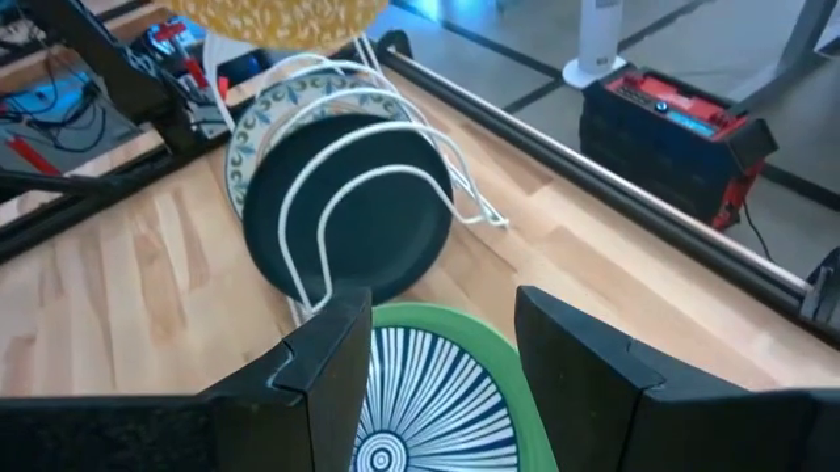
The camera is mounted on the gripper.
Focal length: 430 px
The along-axis distance from the fingertips to the dark teal plate seen at (349,215) works out to 27 centimetres.
To reach the dark teal plate seen at (349,215), the hand has to go left.
